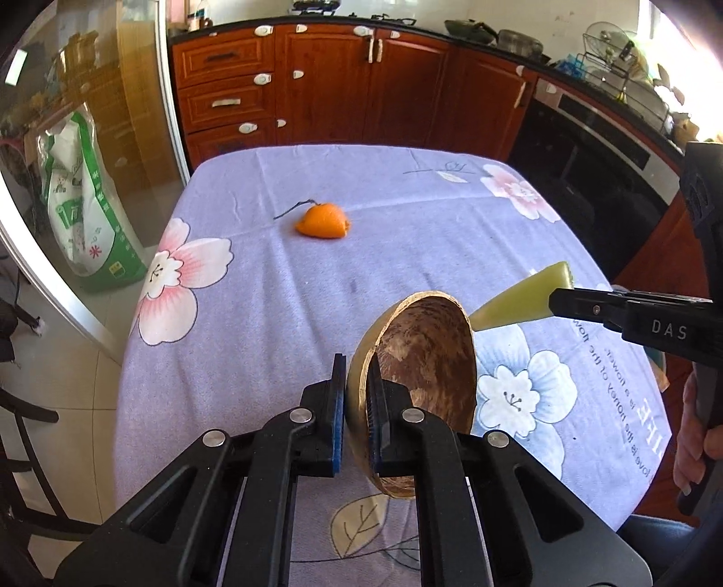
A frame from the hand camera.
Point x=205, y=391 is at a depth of 17 centimetres.
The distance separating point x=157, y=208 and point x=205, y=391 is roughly 95 centimetres.
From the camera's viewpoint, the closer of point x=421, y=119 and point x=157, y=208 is point x=157, y=208.
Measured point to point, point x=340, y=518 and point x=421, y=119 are 148 centimetres apart.
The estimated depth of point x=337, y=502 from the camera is 13 centimetres.
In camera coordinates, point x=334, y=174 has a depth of 35 centimetres.
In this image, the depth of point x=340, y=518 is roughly 13 centimetres.
